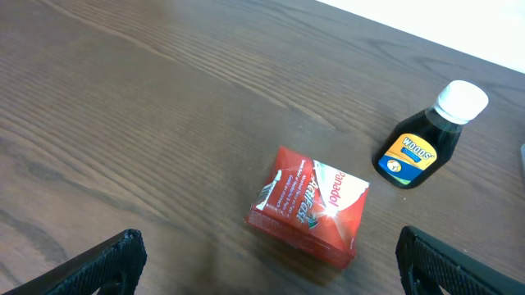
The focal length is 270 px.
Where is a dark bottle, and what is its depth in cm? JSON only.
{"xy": [416, 151], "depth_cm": 23.4}
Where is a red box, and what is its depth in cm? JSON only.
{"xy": [307, 210], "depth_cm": 20.3}
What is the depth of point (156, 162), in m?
0.247
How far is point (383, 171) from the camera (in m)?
0.273
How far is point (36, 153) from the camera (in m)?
0.233
